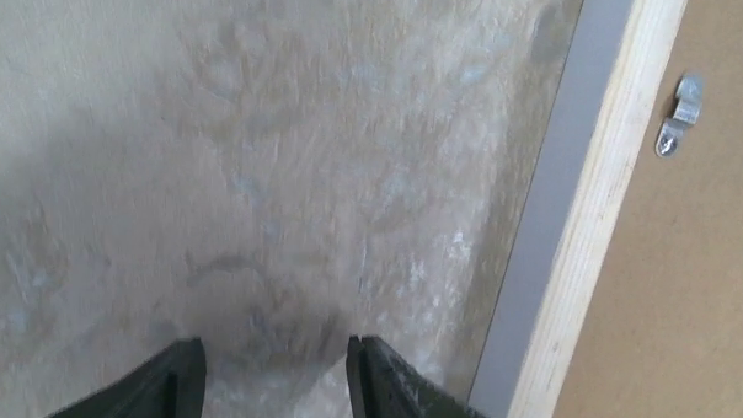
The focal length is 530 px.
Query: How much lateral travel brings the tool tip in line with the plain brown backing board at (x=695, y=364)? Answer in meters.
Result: 0.142 meters right
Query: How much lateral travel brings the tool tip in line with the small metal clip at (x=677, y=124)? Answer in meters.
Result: 0.120 meters right
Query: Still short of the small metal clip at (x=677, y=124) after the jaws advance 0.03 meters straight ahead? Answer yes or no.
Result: Yes
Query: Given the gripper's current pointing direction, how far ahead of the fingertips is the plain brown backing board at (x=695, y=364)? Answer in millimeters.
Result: 13 millimeters
